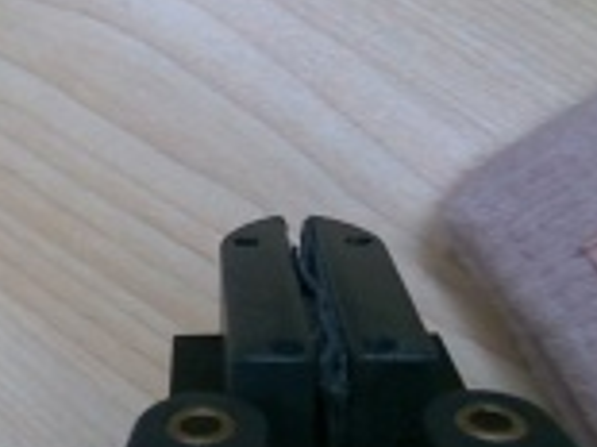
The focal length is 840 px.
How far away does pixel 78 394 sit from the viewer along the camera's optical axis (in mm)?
163

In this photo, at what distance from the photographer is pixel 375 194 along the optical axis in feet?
0.58

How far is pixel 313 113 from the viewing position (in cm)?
18.1

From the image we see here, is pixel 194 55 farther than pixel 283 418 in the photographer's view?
Yes

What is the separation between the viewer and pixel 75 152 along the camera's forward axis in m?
0.18

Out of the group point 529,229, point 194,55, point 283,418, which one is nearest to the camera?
point 283,418

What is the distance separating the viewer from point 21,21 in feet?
0.60

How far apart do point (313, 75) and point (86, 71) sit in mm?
50

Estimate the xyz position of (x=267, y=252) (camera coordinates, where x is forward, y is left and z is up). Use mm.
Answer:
(98, 4, -3)

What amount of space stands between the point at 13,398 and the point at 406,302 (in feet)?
0.34

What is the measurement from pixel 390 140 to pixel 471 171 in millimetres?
18

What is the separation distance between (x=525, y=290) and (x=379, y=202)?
36 mm

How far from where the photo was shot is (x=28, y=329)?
6.54 inches

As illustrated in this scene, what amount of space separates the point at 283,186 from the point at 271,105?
0.02 metres

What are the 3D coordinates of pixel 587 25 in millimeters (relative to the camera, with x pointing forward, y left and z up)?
(190, -63, 44)

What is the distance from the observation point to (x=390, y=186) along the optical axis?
17.8 cm

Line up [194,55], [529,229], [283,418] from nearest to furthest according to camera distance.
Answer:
[283,418], [529,229], [194,55]

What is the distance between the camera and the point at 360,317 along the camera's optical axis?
0.273 ft

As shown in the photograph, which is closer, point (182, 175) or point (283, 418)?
point (283, 418)

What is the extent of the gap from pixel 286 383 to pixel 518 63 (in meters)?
0.13

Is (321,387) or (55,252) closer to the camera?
(321,387)

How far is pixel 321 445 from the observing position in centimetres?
8.1

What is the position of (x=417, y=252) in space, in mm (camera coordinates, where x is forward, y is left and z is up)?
(175, -24, -6)
